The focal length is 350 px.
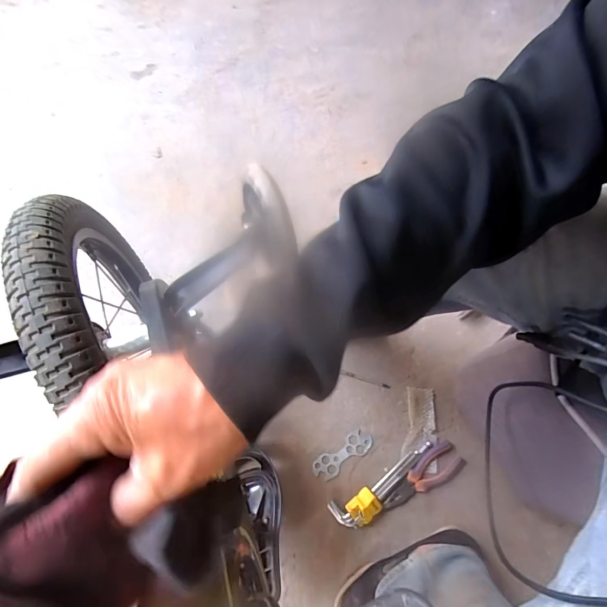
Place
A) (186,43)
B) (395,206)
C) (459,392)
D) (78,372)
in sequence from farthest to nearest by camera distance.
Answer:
(186,43)
(459,392)
(78,372)
(395,206)

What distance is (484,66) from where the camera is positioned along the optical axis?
3.667 feet

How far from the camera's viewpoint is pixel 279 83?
1.04m

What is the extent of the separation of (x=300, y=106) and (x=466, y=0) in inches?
25.67

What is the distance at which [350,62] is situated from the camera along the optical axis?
1.08 m

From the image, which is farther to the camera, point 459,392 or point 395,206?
point 459,392

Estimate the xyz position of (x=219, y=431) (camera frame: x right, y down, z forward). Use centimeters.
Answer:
(-3.9, 6.0, 16.3)

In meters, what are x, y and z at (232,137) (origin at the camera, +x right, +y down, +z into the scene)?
(-0.193, -0.454, 0.961)

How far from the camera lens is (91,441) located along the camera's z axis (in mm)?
160

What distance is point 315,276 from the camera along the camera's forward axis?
0.18 meters

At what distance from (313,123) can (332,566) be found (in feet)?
3.41

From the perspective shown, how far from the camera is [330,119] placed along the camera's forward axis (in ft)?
3.26

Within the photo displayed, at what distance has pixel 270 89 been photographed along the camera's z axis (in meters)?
1.02

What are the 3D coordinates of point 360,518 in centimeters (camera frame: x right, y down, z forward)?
(10.0, 37.7, 61.6)

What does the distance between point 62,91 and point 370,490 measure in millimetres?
1271

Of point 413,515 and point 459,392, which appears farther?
point 459,392

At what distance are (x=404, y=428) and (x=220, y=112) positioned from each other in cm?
94.8

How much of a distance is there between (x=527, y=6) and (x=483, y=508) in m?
1.47

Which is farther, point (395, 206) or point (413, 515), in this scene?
point (413, 515)

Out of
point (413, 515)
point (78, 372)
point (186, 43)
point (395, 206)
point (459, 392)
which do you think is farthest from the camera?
point (186, 43)

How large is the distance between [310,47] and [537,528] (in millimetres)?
1377

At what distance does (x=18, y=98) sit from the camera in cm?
98.2

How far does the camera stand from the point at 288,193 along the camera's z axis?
91.1 cm
